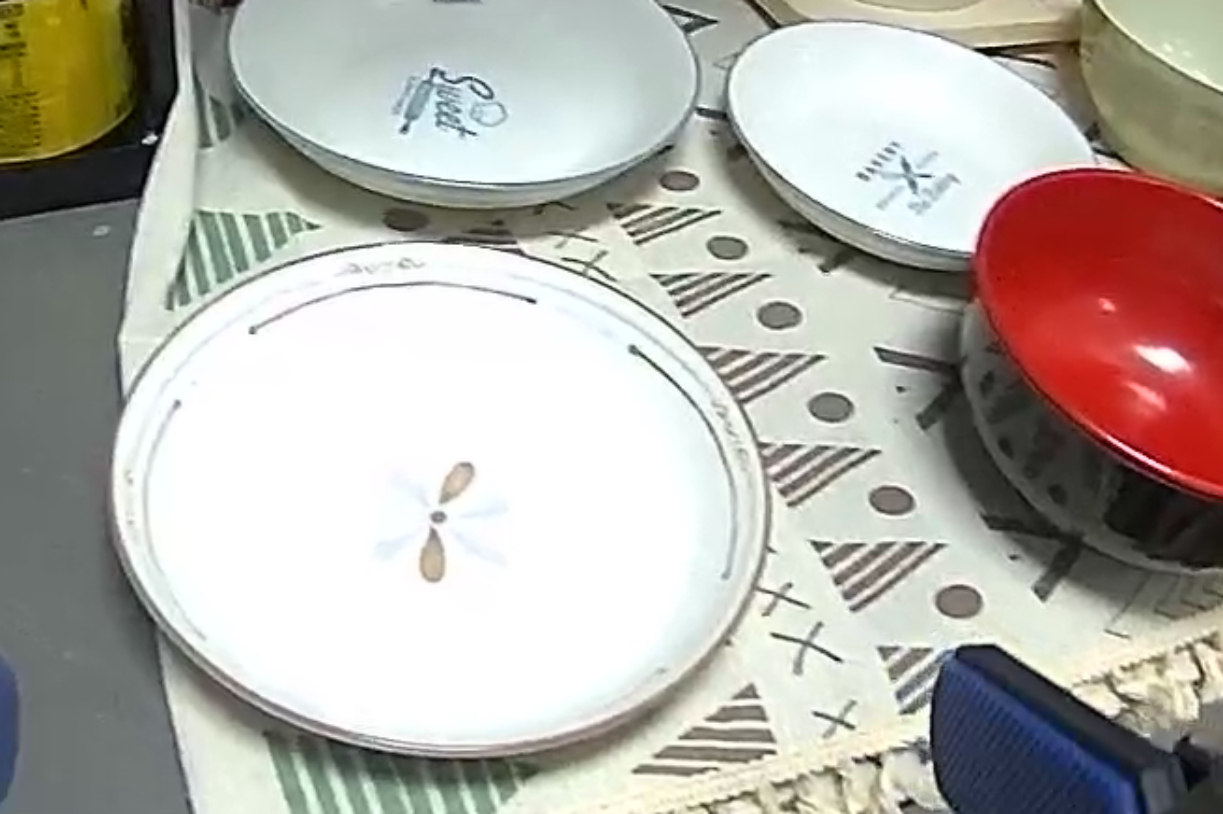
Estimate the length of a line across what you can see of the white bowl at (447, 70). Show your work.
Physical size ≈ 19.8 cm
Opposite edges: (232, 70), (697, 70)
Size in the image = 697 - 232 = 465 px
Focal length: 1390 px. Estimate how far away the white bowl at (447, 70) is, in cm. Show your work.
Depth = focal length × physical size / size in the image = 1390 × 19.8 / 465 = 59.2 cm
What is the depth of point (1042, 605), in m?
0.44
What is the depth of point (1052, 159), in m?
0.59
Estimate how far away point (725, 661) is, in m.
0.41
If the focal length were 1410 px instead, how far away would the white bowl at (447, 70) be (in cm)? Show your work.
Depth = focal length × physical size / size in the image = 1410 × 19.8 / 465 = 60.0 cm
